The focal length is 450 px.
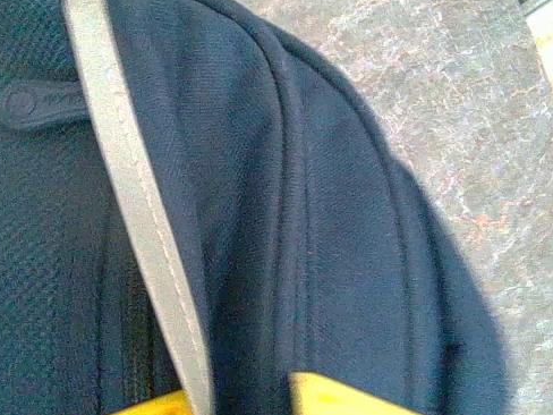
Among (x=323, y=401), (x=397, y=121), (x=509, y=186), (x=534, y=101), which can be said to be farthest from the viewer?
(x=534, y=101)

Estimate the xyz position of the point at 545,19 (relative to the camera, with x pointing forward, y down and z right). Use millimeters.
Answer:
(599, -234, 336)

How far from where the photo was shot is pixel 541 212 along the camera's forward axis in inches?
19.30

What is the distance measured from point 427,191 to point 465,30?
211 millimetres

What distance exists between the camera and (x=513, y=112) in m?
0.513

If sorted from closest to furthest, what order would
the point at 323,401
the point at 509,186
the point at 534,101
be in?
the point at 323,401 → the point at 509,186 → the point at 534,101

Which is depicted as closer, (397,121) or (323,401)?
(323,401)

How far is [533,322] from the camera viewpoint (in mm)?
439

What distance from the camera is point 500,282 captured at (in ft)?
1.413

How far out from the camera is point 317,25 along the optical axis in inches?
15.69

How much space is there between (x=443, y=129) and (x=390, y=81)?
0.238 ft

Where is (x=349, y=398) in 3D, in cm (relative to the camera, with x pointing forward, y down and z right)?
(8.0, 3.5, 1.3)

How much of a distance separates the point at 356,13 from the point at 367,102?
0.090m

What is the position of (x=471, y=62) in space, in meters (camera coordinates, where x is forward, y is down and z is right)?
(0.498, -0.153, 0.206)

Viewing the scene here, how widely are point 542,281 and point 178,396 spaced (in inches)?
18.78

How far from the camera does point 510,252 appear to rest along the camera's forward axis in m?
0.449

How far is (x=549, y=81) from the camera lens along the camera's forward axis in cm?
56.7

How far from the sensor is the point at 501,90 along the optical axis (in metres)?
0.512

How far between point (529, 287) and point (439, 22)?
28.4 cm

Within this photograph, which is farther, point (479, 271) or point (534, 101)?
point (534, 101)

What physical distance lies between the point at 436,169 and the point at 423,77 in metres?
0.094

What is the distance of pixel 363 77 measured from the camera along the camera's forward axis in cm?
41.0
